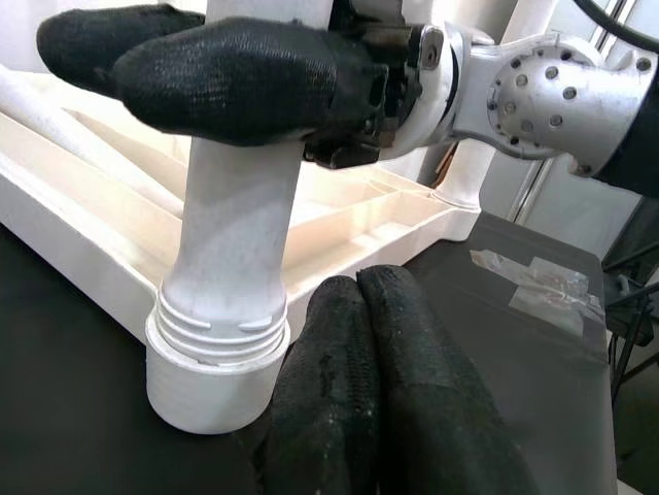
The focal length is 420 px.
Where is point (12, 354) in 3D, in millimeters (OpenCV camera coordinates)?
(-136, 44, 177)

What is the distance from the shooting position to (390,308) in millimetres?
74

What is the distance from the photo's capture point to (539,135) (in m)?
0.197

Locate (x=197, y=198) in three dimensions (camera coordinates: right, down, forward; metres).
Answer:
(-0.044, -0.016, 0.135)

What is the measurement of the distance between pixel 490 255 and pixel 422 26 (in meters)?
0.370

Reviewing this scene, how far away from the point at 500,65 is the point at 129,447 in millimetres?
221

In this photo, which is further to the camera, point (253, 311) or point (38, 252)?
point (38, 252)

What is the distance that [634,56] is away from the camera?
0.180 meters

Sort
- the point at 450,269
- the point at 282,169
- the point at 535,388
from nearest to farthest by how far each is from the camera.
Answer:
1. the point at 282,169
2. the point at 535,388
3. the point at 450,269

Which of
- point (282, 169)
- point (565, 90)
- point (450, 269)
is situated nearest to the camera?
point (282, 169)

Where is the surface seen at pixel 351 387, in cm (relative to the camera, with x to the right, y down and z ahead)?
(0.3, 2.0, 6.1)

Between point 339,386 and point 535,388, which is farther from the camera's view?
point 535,388

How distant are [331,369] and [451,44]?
159 mm

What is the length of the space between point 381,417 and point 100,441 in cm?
13.9

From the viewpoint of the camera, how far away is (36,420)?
0.506ft

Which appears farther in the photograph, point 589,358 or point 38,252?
point 589,358

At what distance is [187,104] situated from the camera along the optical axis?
0.074m

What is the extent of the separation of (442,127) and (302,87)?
0.399ft

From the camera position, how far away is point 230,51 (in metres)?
0.076

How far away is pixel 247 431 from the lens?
0.566ft

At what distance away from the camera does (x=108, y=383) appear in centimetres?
17.6

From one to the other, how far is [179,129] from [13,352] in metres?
0.161

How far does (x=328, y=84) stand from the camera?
0.097m
